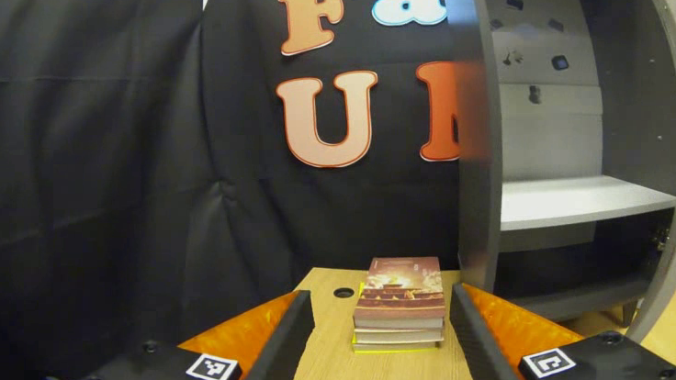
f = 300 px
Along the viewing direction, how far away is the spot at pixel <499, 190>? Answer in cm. 33.7
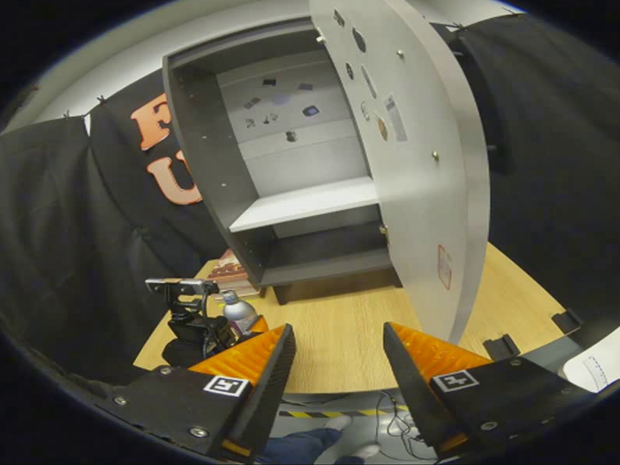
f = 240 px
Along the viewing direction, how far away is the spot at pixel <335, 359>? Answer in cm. 49.6
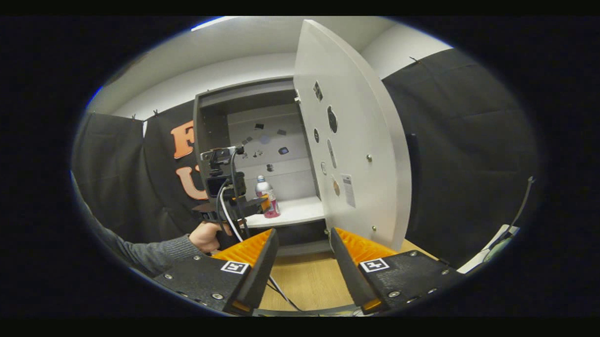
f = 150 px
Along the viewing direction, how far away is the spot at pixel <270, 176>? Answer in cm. 82.9
